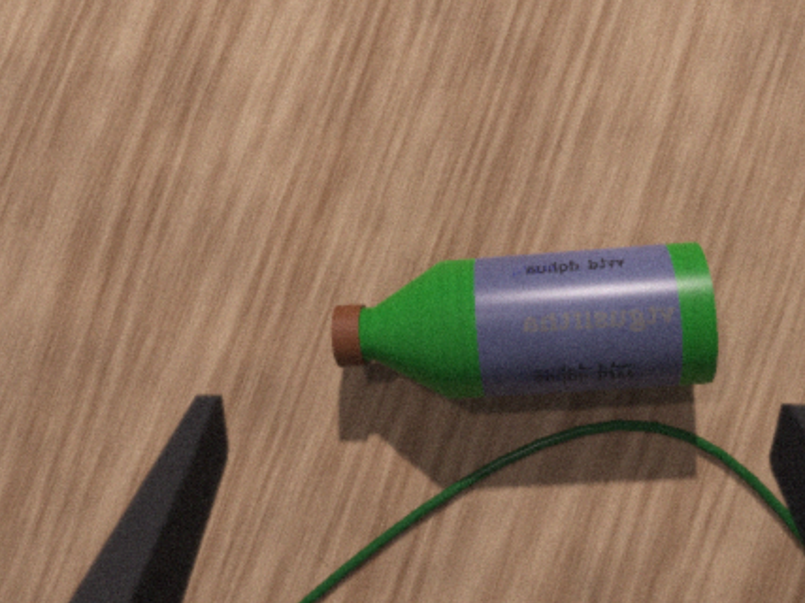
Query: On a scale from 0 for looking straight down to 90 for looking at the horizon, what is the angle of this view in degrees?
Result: 9
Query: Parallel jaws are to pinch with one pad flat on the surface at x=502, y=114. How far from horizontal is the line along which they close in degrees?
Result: 90
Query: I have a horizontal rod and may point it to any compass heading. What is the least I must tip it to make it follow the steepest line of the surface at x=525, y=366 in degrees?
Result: 36
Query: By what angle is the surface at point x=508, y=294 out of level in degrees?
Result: 24
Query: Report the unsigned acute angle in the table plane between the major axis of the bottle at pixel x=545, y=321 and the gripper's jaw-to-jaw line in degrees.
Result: 5
